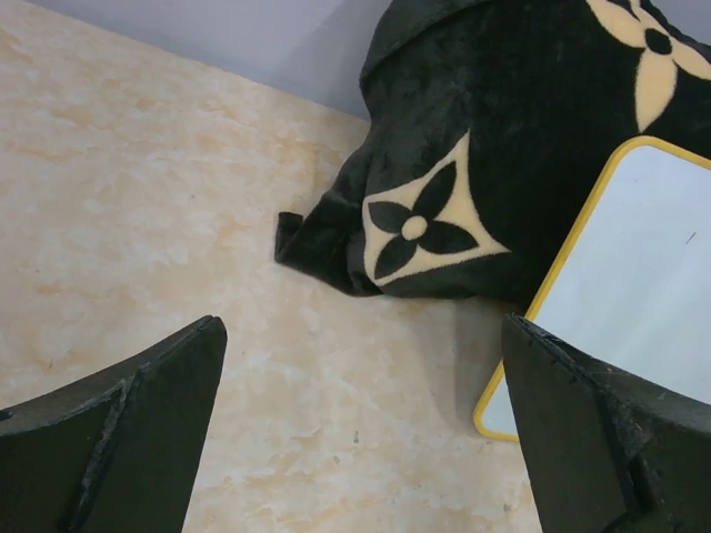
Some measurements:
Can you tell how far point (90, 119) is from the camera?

I'd estimate 17.8 inches.

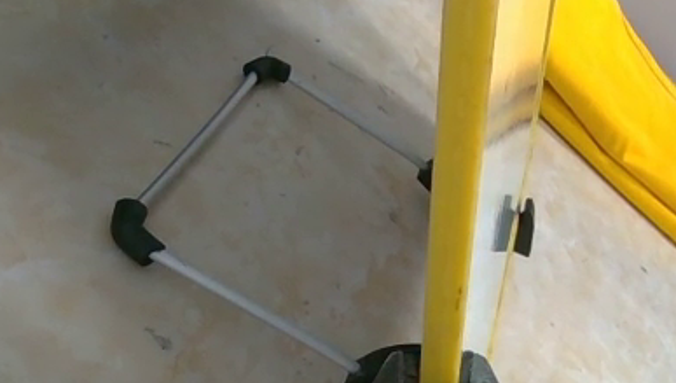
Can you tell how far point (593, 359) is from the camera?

I'd estimate 15.9 inches.

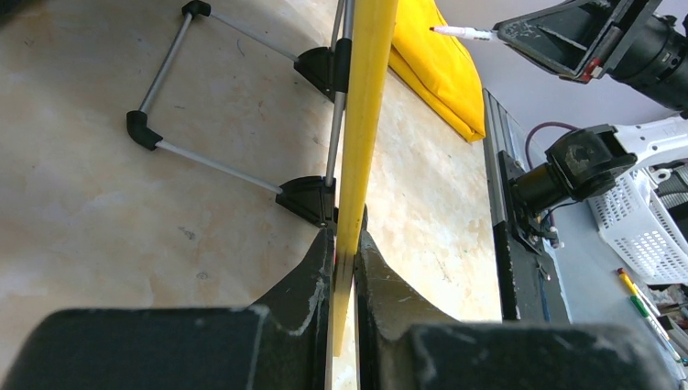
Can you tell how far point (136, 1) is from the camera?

I'd estimate 11.1 inches.

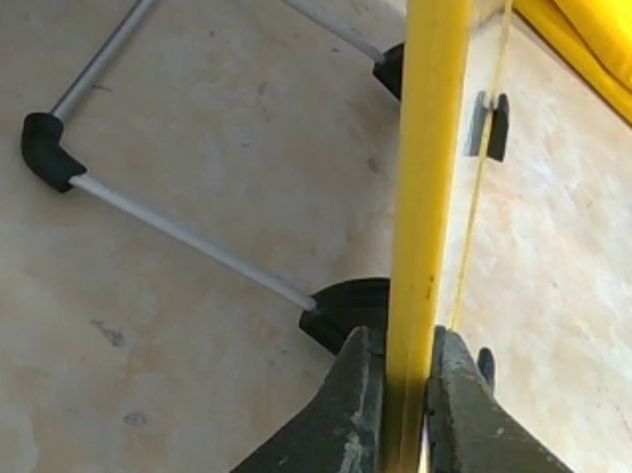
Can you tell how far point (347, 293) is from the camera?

I'd estimate 11.1 inches.

